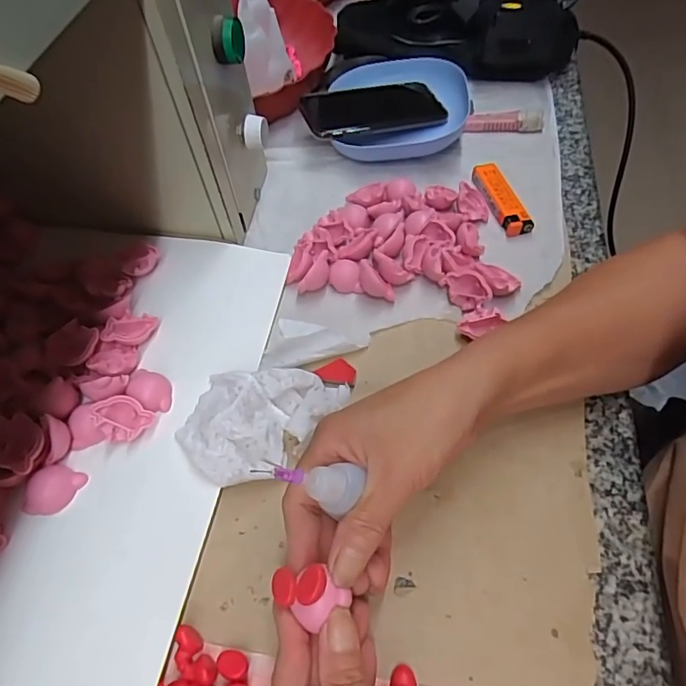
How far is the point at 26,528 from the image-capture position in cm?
29.4

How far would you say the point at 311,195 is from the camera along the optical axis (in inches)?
18.58

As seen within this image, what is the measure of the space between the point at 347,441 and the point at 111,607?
6.90 inches

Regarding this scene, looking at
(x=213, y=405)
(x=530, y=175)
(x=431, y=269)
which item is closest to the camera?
(x=213, y=405)

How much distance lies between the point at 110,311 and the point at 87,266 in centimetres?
6.2

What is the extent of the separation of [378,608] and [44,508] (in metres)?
0.20

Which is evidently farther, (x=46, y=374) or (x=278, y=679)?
(x=46, y=374)

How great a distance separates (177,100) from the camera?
1.029 ft

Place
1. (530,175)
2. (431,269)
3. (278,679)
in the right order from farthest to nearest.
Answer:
(530,175), (431,269), (278,679)

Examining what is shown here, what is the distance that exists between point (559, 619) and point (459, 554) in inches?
2.37

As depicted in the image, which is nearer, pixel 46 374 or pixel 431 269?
pixel 46 374

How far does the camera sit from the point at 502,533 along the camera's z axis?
0.29 metres

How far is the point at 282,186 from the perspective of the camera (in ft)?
1.54

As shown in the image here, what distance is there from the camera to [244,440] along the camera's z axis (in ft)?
1.03

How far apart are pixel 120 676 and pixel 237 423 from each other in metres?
0.15

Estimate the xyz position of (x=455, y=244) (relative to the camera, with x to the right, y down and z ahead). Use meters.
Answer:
(0.090, -0.079, 0.398)

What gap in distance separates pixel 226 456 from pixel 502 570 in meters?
0.17

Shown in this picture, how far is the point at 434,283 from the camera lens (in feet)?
1.29

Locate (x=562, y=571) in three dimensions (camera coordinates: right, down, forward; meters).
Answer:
(0.125, 0.130, 0.283)

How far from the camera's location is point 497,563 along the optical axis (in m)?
0.29

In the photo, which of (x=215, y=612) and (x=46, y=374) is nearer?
(x=215, y=612)

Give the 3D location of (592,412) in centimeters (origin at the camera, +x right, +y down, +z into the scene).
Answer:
(16.7, 4.7, 33.3)

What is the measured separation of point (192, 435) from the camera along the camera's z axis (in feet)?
1.03
